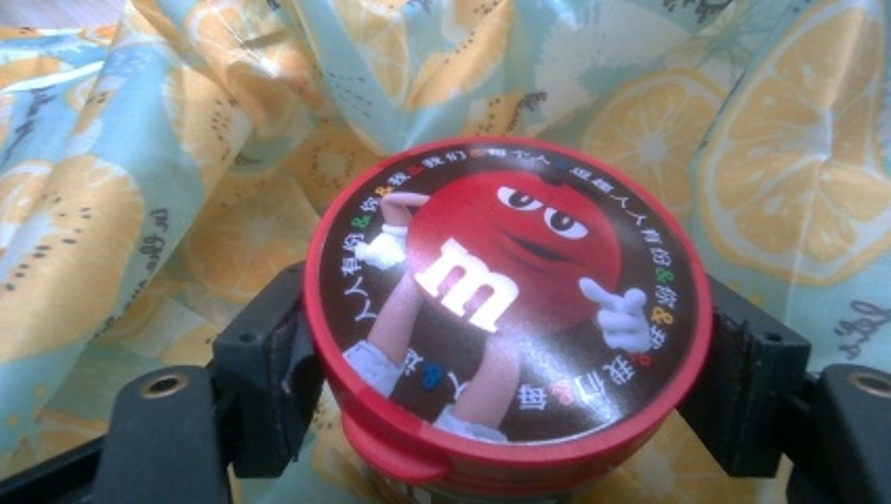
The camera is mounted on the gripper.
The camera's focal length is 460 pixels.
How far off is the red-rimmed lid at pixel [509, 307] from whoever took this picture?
It's 7.1 centimeters away.
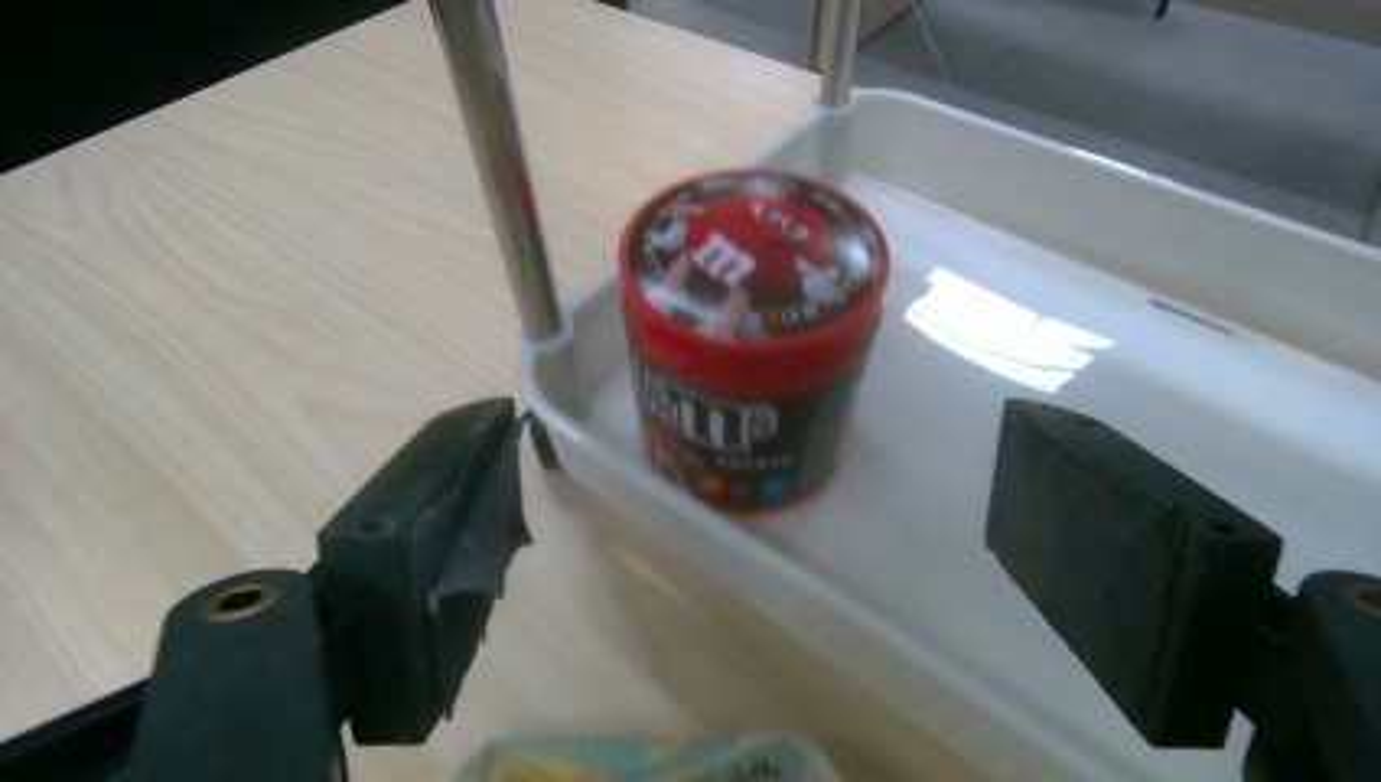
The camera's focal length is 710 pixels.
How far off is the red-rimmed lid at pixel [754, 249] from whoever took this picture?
It's 18.0 centimeters away.
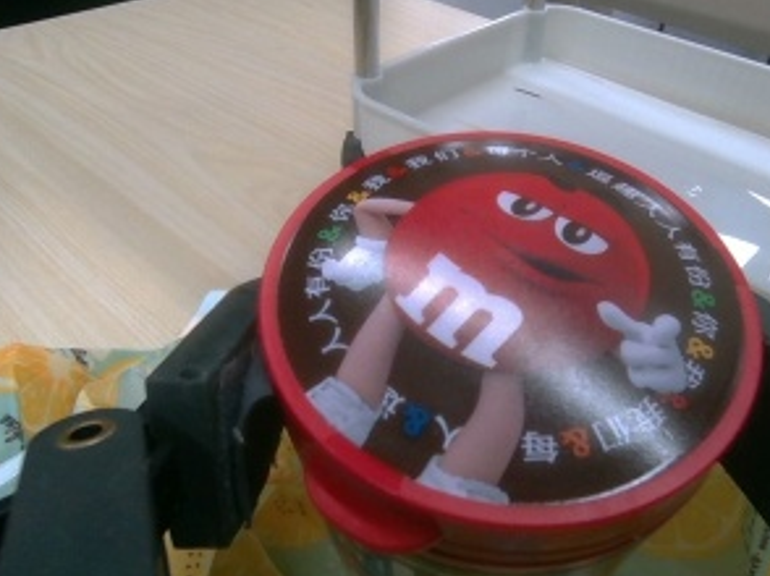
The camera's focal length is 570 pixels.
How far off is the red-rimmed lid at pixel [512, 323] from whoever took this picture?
It's 7.3 centimeters away.
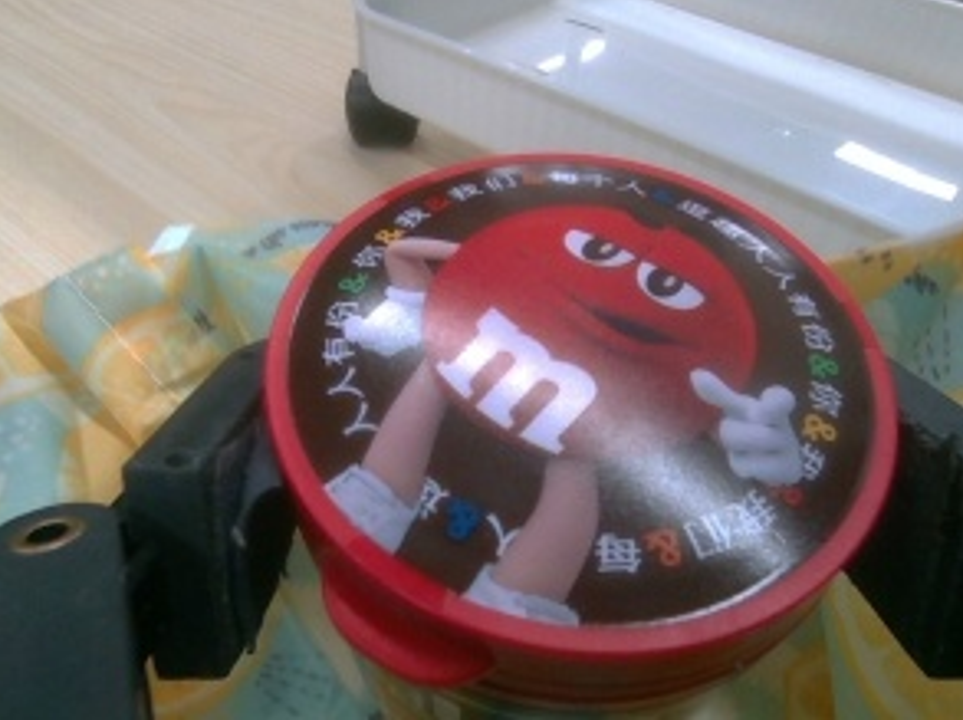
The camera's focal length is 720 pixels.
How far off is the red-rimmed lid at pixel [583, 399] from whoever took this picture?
It's 7.3 centimeters away.
